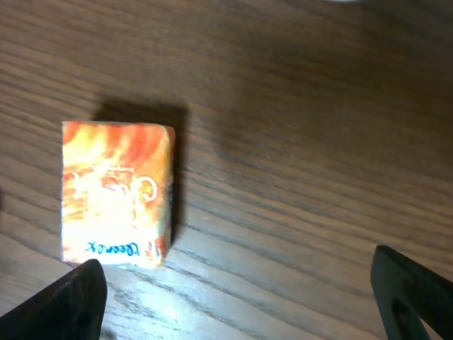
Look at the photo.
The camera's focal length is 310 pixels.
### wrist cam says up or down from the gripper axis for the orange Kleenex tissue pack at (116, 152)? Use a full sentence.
As shown by the wrist cam, the gripper reaches the orange Kleenex tissue pack in aim by moving up.

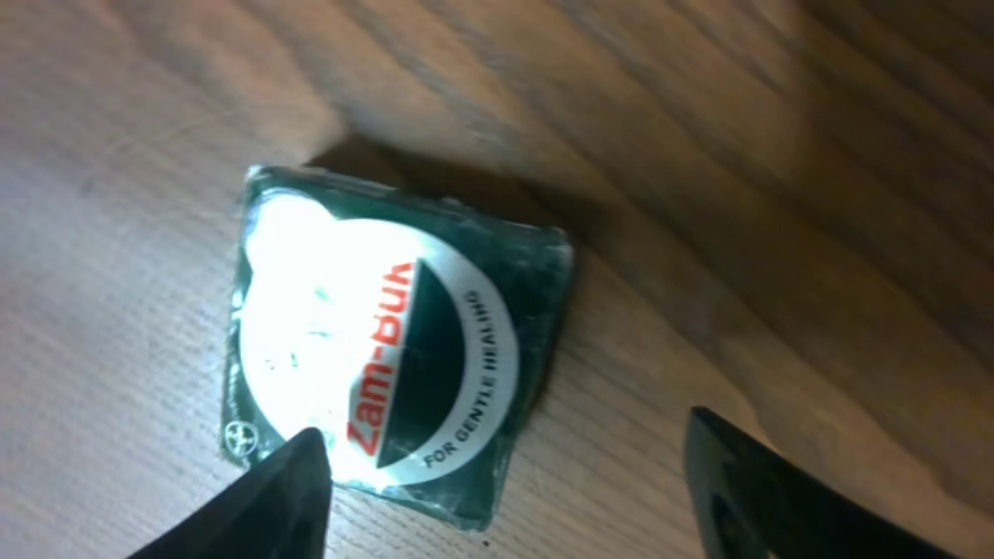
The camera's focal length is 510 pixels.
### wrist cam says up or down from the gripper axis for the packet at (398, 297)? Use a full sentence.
As shown by the wrist cam, the gripper reaches the packet in aim by moving up.

